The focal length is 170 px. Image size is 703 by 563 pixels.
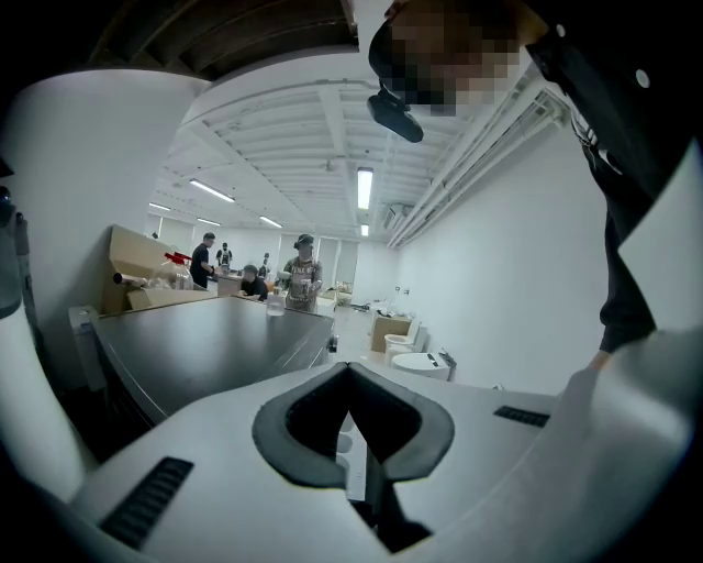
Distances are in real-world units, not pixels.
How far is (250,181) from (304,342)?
362.8 cm

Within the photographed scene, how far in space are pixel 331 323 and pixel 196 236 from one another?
5.850 metres

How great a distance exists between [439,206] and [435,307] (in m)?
1.653

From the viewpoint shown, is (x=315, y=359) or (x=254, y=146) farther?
(x=254, y=146)

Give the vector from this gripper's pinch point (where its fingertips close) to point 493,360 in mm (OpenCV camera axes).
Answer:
(1195, 599, 907)

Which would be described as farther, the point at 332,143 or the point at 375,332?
the point at 375,332

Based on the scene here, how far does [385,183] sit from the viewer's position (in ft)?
7.956

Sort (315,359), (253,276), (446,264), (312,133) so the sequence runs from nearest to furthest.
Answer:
(315,359) < (312,133) < (446,264) < (253,276)

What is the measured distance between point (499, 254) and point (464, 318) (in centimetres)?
78.4

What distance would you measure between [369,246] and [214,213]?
4550 millimetres

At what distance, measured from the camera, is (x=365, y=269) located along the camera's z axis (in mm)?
4514

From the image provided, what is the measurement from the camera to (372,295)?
4557 millimetres

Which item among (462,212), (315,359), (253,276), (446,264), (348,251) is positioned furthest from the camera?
(348,251)

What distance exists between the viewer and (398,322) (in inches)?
109.09

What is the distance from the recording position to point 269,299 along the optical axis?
0.532m

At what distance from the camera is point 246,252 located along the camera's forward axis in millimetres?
4067

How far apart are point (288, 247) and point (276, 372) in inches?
170.11

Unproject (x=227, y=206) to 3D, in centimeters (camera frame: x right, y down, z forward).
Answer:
(-333.5, -209.1, 379.0)

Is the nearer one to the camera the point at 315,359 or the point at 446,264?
the point at 315,359

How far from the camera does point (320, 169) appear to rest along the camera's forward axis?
2.302 m

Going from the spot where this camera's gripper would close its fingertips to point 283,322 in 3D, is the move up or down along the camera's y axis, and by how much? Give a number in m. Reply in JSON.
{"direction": "down", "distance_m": 0.084}

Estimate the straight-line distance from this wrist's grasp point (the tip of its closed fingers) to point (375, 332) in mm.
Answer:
2902

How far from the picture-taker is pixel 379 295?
454.7 cm

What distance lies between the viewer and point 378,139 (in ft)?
4.929

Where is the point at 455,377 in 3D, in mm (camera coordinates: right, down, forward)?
(1184, 1065, 1473)

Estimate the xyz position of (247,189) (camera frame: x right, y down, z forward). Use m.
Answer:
(-2.209, -2.026, 3.062)

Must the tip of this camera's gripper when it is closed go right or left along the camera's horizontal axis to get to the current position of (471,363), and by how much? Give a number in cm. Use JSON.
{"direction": "right", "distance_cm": 120.1}
